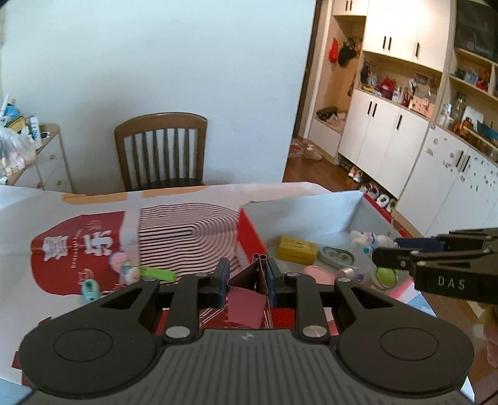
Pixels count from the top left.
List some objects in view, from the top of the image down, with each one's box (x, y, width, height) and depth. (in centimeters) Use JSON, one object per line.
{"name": "white drawer cabinet", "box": [338, 90, 90, 108], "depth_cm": 191.0}
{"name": "brown wooden chair", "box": [114, 112, 93, 79], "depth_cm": 112.6}
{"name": "white drawer cabinet", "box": [309, 118, 32, 39], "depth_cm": 280.8}
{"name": "white drawer cabinet", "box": [396, 127, 73, 108], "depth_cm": 137.5}
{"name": "red and white box", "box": [237, 191, 181, 112], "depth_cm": 46.5}
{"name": "yellow box", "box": [276, 236, 42, 29], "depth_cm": 40.7}
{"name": "pink round object", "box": [109, 251, 20, 23], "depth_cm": 33.7}
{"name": "pink round object", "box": [303, 265, 32, 20], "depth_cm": 37.6}
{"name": "green marker", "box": [138, 266, 38, 17], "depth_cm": 34.8}
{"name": "teal toy figure", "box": [81, 279, 20, 24], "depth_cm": 29.5}

